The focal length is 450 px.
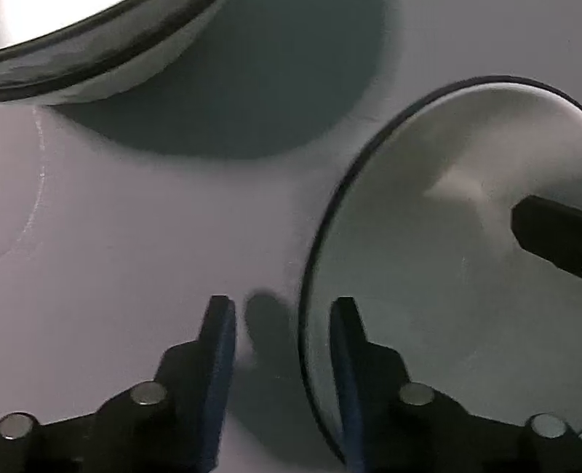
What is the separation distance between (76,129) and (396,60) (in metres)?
0.11

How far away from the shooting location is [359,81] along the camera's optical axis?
0.14 metres

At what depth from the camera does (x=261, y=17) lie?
0.438 feet

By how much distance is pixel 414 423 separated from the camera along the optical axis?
2.84 inches

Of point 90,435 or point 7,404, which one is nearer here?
point 90,435

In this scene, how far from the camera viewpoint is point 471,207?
143mm

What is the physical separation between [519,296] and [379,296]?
55mm

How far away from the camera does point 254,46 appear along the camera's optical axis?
0.13 metres

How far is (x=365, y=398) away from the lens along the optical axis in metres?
0.08

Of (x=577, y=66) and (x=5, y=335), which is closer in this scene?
(x=5, y=335)

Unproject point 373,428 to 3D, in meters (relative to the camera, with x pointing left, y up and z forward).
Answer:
(-0.015, -0.034, 0.073)

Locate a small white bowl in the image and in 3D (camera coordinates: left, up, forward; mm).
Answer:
[464, 228], at (-59, 2, 144)

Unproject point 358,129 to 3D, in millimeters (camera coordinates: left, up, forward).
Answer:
(-23, 35, 144)

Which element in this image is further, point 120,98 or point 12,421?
point 120,98

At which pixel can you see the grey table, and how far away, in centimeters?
(137, 286), 13.2 centimeters

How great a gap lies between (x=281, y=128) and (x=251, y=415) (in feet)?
0.32

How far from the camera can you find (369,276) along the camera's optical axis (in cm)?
14.0

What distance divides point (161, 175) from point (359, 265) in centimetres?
6.7

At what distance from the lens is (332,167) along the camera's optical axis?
14.3cm
